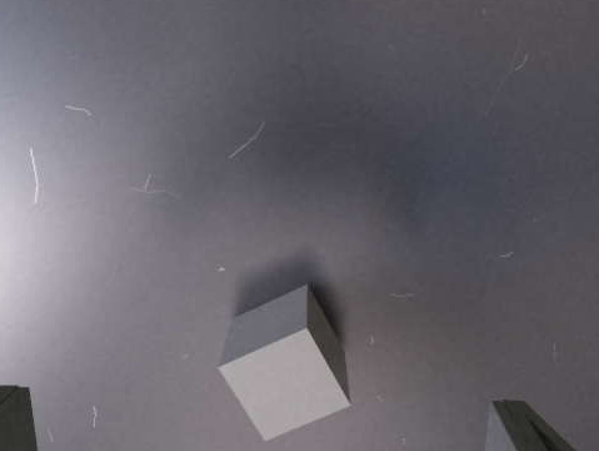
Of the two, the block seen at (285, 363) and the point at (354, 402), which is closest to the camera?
The block seen at (285, 363).
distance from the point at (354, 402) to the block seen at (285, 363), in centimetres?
4.3 centimeters.
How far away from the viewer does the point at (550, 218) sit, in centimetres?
14.4 centimeters.
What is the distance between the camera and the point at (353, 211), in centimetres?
14.4 centimeters.
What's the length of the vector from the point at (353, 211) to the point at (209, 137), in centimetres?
4.2 centimeters.
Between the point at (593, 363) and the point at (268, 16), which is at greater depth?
The point at (593, 363).
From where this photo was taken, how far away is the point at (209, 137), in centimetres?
13.8 centimeters.
